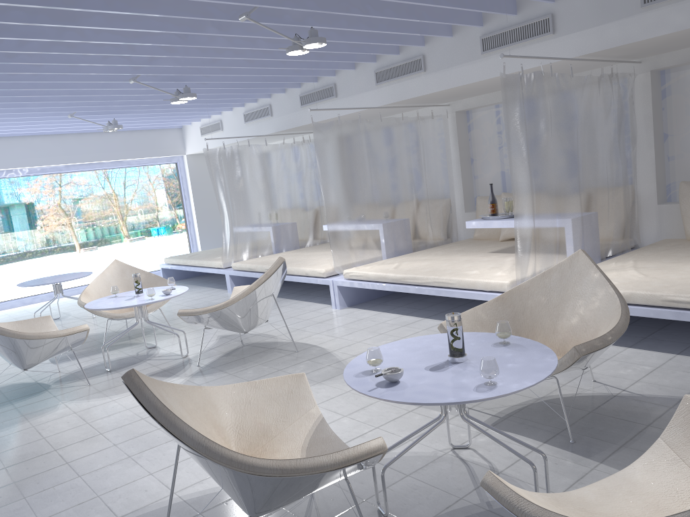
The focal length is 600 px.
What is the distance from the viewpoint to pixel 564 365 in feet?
8.53

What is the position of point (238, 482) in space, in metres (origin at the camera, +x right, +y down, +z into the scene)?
(-0.33, 0.68, 1.82)

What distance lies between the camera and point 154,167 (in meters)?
11.7

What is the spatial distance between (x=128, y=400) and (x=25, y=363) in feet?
2.86

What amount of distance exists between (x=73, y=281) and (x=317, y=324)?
7093 millimetres

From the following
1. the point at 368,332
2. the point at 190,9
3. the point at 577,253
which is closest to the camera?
the point at 577,253

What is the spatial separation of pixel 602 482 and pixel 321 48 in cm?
461

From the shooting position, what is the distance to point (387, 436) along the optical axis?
2976mm

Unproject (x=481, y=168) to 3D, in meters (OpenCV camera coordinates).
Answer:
(1.61, -1.06, 7.03)

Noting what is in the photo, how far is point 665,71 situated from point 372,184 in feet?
9.44

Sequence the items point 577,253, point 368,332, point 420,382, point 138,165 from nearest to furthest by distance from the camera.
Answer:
point 420,382 → point 577,253 → point 368,332 → point 138,165

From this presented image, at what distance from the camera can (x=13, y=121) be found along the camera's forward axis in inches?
288

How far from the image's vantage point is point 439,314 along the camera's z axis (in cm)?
529

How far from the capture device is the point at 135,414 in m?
3.74

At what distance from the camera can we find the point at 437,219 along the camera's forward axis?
6925 mm

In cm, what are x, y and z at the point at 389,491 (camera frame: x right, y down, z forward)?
(19, 96, 247)

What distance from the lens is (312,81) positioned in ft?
23.4

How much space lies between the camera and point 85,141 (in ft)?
30.2

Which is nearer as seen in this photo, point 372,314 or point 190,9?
point 190,9

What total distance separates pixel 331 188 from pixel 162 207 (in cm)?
689

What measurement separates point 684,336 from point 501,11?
2.86 meters

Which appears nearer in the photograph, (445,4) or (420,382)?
(420,382)
